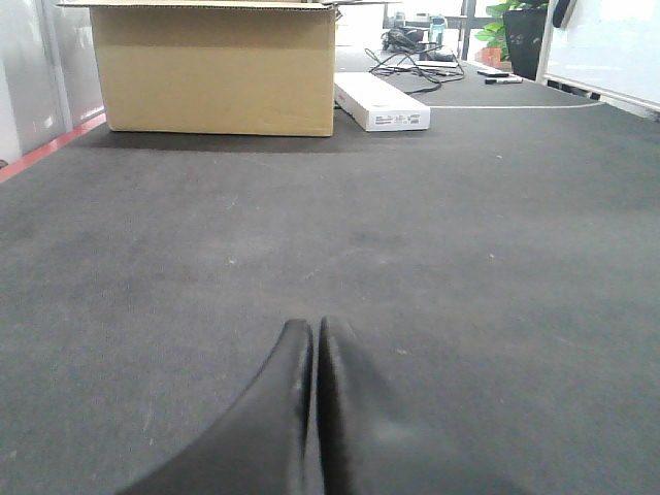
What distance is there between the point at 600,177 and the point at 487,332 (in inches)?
20.57

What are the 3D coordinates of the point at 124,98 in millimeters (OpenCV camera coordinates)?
(-391, -250, 1024)

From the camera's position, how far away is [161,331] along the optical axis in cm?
42.3

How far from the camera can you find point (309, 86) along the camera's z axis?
39.67 inches

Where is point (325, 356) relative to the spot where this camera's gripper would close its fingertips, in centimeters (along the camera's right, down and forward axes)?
(0.1, -0.2, -1.2)

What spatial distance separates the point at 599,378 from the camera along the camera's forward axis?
0.378 meters

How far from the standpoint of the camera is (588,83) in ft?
5.127

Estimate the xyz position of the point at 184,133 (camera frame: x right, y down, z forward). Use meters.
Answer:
(-0.281, -0.187, 1.059)

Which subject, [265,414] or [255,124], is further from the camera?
[255,124]

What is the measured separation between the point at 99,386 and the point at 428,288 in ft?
0.973

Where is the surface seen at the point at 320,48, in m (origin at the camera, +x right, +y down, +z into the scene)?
(0.000, -0.333, 0.975)

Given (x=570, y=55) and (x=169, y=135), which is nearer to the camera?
(x=169, y=135)

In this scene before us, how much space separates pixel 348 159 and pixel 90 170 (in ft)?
1.398

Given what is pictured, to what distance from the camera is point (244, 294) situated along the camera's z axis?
1.570 feet

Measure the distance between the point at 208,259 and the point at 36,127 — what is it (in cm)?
68.0

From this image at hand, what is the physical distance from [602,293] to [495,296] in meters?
0.104

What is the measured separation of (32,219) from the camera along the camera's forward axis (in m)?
0.636

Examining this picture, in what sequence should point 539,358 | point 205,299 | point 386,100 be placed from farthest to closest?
point 386,100, point 205,299, point 539,358

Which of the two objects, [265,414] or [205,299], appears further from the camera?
[205,299]

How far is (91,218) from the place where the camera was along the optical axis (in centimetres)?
64.2

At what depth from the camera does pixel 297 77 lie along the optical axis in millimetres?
1000

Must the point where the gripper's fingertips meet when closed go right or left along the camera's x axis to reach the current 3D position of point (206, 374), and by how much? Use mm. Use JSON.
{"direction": "left", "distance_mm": 84}

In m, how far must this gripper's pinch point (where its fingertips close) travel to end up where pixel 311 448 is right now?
0.225

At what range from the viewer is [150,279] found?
1.642ft

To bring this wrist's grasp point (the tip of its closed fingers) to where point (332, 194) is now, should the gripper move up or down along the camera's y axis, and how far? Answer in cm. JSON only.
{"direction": "up", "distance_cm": 7.3}

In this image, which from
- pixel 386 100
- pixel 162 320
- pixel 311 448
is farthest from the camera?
pixel 386 100

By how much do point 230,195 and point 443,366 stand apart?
1.412 ft
